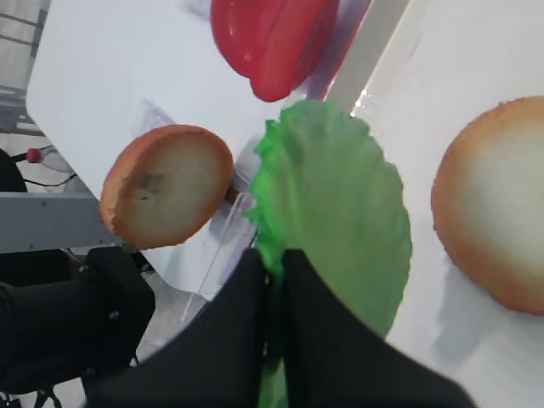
**Question:** Relative to the camera, is the point at <70, 242> nearer than the point at <173, 258>?
**Answer:** no

**Question:** How far is the point at <99, 135> from me, looking through this camera (centimeters)?
**Answer:** 44.8

**Question:** Which is the more distant of the point at <85, 352> and the point at <56, 56>?
**Answer:** point at <56, 56>

